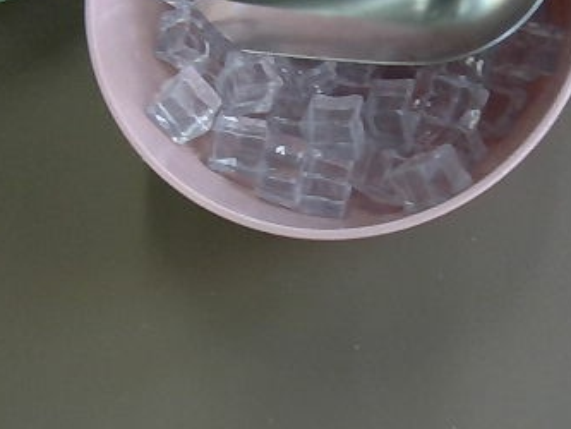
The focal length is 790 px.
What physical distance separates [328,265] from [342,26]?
12.3 centimetres

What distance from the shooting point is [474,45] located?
0.30 m

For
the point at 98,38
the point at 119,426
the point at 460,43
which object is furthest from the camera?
the point at 119,426

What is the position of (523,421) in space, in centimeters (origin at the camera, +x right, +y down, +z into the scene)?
(11.0, 9.5, 35.8)

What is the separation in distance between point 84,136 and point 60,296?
0.08 metres

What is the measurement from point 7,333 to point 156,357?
8.0 cm

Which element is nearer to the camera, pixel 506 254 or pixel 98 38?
pixel 98 38

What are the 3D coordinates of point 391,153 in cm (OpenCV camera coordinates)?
(4.5, -2.6, 33.5)

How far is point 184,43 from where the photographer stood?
0.36 metres

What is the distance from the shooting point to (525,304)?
0.37 m

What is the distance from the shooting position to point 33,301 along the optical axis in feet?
1.35

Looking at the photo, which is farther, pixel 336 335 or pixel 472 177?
pixel 336 335

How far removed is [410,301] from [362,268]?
0.03 metres

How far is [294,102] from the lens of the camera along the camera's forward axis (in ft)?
1.14

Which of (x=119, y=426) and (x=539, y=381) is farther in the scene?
(x=119, y=426)

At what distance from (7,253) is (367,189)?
0.646ft

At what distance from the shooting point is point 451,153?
1.067ft

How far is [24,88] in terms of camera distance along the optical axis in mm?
434

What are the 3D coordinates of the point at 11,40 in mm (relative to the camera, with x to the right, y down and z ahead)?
(-148, -94, 440)

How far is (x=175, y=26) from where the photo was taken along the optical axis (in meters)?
0.36

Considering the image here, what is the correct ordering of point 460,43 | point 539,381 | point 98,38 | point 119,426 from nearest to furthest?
point 460,43, point 98,38, point 539,381, point 119,426

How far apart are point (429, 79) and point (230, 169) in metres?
0.10

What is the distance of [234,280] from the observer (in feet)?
1.30
